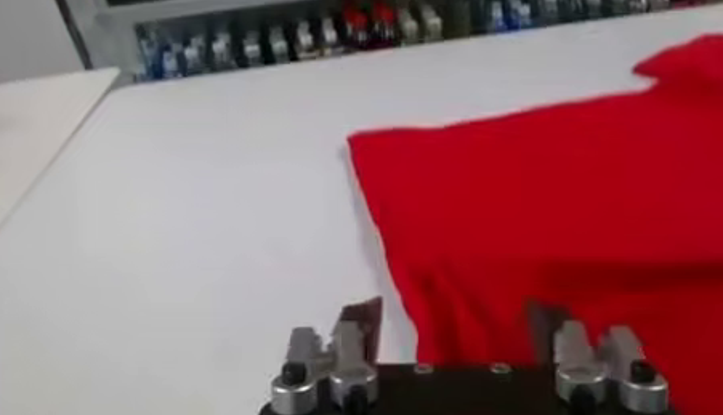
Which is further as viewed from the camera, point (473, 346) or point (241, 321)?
point (241, 321)

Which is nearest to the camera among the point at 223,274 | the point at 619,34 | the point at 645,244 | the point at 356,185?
the point at 645,244

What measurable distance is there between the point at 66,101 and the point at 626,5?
4.743 ft

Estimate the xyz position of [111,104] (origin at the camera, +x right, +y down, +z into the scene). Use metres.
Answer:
(-0.285, -0.118, 0.635)

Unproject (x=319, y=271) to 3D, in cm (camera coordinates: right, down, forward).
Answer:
(-2.6, 4.2, 35.7)

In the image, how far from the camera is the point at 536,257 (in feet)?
1.037

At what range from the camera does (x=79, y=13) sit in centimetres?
128.2

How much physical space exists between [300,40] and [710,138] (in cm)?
120.9

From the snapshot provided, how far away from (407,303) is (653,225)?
0.172 metres

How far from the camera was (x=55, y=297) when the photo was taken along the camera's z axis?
37.4 cm

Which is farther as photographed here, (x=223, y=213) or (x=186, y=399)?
(x=223, y=213)

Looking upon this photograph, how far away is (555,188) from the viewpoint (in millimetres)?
377

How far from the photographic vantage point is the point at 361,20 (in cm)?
142.9

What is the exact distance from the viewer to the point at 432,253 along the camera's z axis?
1.088 feet

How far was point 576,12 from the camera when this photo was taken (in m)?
1.447

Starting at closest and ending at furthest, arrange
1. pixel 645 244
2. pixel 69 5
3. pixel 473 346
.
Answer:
1. pixel 473 346
2. pixel 645 244
3. pixel 69 5

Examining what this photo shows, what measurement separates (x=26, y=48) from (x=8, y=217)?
180.3cm

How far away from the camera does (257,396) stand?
286 mm

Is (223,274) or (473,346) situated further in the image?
(223,274)

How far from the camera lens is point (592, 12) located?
4.768ft

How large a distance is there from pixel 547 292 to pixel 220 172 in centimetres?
30.5

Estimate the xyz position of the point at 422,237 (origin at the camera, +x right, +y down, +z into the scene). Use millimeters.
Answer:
(41, 20, 346)

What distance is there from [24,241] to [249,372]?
0.798ft
